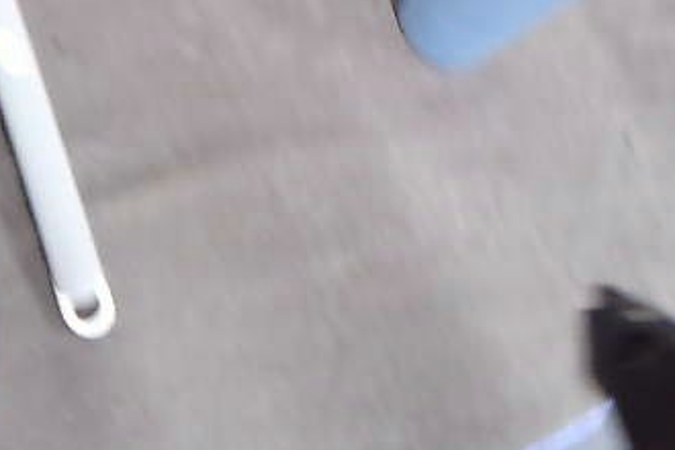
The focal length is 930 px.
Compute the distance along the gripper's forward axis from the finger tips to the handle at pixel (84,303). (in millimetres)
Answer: Around 202 millimetres forward.
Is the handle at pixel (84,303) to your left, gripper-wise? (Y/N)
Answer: Y
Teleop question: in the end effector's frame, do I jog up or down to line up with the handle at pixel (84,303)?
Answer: It's down in the gripper's frame.
